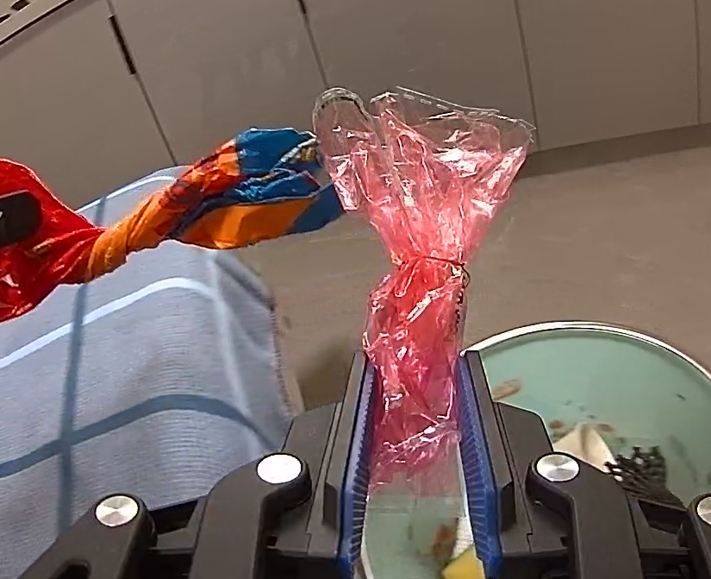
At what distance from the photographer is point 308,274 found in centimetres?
115.7

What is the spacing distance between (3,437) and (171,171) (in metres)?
0.326

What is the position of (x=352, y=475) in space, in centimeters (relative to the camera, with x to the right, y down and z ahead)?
(-0.1, 3.0, 8.3)

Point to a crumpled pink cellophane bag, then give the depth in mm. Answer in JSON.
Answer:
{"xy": [422, 223], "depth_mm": 144}

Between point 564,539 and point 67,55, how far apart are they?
1.356 meters

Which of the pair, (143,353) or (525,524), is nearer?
(525,524)

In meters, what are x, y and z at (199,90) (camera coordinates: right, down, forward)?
(-0.356, -0.433, 1.093)

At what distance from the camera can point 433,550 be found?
1.165ft

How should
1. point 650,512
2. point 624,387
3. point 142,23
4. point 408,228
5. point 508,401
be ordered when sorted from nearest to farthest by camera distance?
point 650,512
point 408,228
point 624,387
point 508,401
point 142,23

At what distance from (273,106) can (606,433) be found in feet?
3.184

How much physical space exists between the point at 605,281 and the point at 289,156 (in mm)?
832

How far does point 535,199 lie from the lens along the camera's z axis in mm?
1108

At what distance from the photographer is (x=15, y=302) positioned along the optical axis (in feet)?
0.578

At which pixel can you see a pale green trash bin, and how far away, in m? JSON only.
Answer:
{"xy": [659, 370], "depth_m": 0.279}

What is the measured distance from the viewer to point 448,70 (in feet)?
3.319

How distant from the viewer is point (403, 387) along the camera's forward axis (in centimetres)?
12.8

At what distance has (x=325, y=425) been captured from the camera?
0.096 m

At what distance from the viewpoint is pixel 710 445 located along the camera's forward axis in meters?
0.257

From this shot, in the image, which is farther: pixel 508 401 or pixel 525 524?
pixel 508 401
